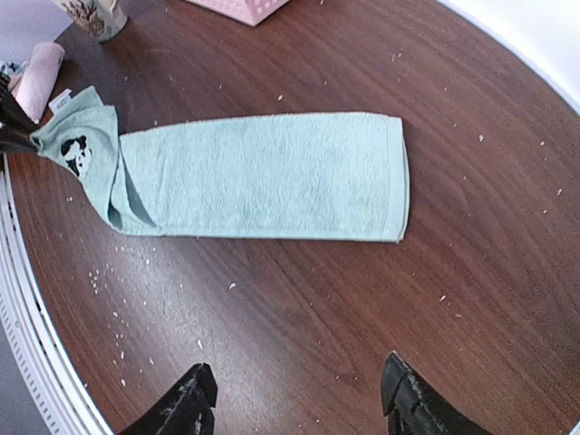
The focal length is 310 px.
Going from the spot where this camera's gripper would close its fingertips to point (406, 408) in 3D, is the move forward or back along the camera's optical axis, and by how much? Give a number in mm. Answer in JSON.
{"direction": "back", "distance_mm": 24}

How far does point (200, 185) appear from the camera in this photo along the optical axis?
1.022 feet

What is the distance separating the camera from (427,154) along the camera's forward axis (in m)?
0.285

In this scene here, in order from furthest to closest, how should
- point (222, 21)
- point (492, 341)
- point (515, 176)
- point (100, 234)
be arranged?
point (222, 21) → point (100, 234) → point (515, 176) → point (492, 341)

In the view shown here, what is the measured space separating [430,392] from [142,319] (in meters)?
0.303

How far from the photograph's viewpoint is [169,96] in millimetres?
354

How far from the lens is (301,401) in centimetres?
24.7

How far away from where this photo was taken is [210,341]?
0.895ft

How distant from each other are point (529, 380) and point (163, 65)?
0.586 m

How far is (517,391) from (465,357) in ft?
0.260

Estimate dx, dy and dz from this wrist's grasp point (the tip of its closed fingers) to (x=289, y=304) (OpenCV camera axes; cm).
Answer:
(-0.6, 2.5, 17.9)

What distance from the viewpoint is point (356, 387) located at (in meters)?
0.244

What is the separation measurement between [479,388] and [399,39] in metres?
0.400

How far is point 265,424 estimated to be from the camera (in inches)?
9.65

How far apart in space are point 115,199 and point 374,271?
29.0 cm

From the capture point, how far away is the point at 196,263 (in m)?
0.294

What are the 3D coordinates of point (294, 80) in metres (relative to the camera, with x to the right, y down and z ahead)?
(0.001, -0.155, 0.329)

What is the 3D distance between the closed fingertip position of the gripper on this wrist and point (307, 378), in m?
0.185

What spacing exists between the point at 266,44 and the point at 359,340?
0.355 m

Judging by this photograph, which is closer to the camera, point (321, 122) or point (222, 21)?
point (321, 122)

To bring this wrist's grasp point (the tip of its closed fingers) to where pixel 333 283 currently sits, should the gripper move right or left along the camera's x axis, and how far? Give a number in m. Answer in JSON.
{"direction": "right", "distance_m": 0.033}

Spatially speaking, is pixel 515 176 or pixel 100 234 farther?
pixel 100 234

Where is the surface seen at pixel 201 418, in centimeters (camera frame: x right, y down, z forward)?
(-2.8, 6.2, 7.7)

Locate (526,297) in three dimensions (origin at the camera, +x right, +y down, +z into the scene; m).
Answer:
(0.228, 0.081, 0.236)

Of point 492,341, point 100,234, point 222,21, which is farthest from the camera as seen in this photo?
point 222,21

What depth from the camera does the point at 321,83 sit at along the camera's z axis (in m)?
0.323
